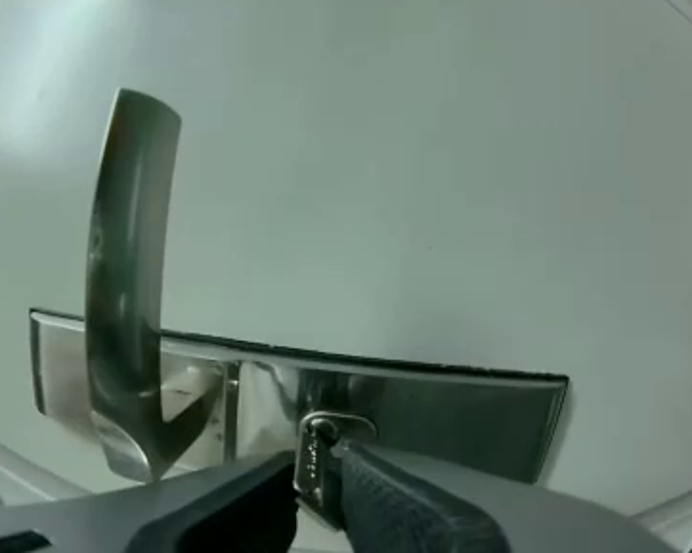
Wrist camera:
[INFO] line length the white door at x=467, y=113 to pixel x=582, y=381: 18 cm.
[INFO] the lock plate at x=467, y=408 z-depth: 15 cm.
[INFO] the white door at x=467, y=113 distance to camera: 15 cm.
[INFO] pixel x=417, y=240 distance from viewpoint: 15 cm.
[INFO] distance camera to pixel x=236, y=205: 14 cm.
